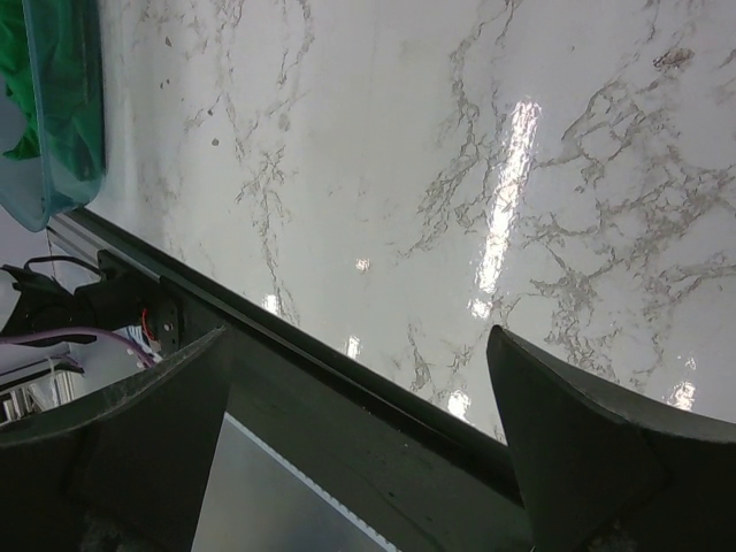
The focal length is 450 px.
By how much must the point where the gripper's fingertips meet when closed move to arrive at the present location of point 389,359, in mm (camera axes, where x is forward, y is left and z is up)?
(186, -19, -40)

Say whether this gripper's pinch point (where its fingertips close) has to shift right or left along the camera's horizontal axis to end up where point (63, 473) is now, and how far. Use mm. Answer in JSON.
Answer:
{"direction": "left", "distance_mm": 43}

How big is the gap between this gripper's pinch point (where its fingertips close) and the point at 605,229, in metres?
0.147

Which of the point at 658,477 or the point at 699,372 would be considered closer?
the point at 658,477

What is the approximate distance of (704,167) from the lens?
0.625ft

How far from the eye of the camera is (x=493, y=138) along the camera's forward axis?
9.61 inches

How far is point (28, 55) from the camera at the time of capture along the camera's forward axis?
48.0cm

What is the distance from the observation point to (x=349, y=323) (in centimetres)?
35.2

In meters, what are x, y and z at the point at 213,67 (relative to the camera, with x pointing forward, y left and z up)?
(0.376, 0.128, 0.177)

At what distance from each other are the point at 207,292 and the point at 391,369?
0.793 ft

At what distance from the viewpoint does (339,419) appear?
0.385 meters

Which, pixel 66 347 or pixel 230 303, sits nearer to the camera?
pixel 230 303

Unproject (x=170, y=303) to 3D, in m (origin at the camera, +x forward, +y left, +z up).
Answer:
(0.510, 0.222, -0.029)

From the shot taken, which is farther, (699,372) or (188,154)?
(188,154)

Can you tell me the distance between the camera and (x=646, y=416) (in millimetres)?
77

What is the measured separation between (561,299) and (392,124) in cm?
14.5

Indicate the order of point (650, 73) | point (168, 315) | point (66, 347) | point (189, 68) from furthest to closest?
point (66, 347) > point (168, 315) > point (189, 68) > point (650, 73)

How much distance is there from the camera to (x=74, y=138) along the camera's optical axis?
0.503 metres

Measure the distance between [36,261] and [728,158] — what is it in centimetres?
84.4

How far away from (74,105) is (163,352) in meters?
0.299

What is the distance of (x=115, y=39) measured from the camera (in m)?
0.462

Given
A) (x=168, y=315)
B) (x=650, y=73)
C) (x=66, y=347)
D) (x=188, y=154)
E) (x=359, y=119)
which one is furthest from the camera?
(x=66, y=347)

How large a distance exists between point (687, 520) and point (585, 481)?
24mm

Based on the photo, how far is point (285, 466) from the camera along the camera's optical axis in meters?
0.458

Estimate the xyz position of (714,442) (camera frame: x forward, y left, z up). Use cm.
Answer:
(5.5, -4.3, -2.1)

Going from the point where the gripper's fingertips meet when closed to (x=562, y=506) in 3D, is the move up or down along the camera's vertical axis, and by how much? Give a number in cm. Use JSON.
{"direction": "down", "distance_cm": 2.8}

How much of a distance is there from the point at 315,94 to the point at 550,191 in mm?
175
